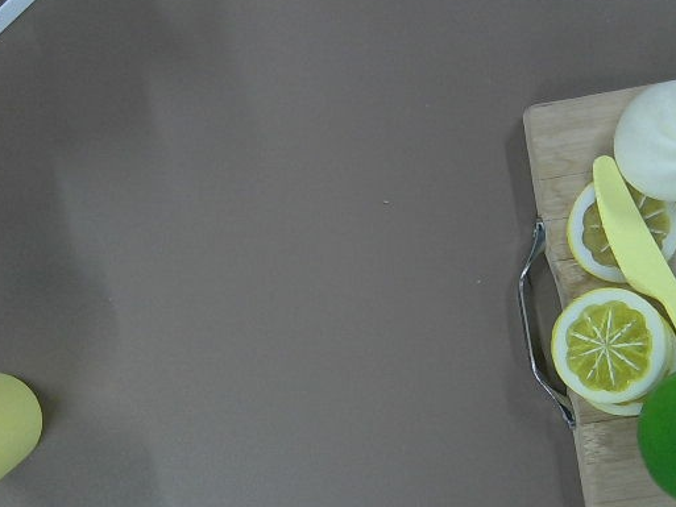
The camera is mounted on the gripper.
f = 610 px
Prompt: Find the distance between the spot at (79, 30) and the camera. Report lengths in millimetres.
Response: 367 mm

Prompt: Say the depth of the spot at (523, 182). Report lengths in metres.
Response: 0.34 m

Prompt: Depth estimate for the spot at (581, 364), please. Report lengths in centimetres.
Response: 31 cm

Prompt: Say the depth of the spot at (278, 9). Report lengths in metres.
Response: 0.36 m

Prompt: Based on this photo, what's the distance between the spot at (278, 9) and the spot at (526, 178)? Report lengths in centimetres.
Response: 17 cm

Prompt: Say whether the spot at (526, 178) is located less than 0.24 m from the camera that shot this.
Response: no

